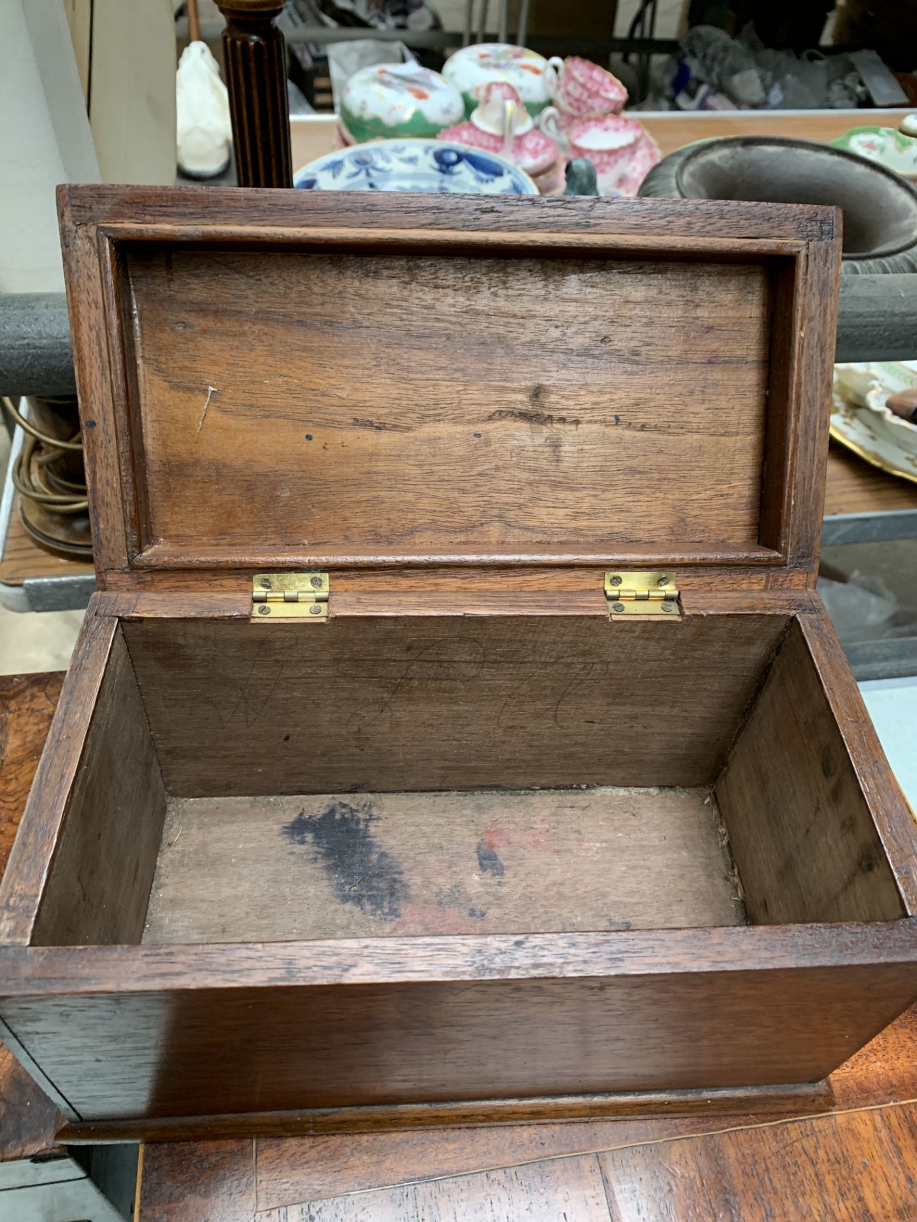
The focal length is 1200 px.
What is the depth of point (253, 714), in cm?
86.3
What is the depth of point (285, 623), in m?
0.80
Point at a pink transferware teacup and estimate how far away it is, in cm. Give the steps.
Position in the image: (586, 88)
Edges: (548, 61), (623, 107)
Span in pixels = sqrt((623 - 548)^2 + (107 - 61)^2) = 88 px
True span: about 9.9 cm
Depth = focal length * true span / span in pixels = 1200 * 9.9 / 88 = 135.0 cm
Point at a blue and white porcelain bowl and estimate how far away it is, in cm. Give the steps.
Position in the image: (416, 170)
Edges: (298, 170), (533, 182)
Span in pixels = sqrt((533 - 298)^2 + (182 - 170)^2) = 235 px
True span: about 23.5 cm
Depth = focal length * true span / span in pixels = 1200 * 23.5 / 235 = 120.0 cm
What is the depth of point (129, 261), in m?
0.77
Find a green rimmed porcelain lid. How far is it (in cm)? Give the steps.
Position in the image: (398, 102)
Edges: (341, 102), (462, 102)
Span in pixels = 462 - 341 = 121 px
True span: about 13.0 cm
Depth = focal length * true span / span in pixels = 1200 * 13.0 / 121 = 128.9 cm
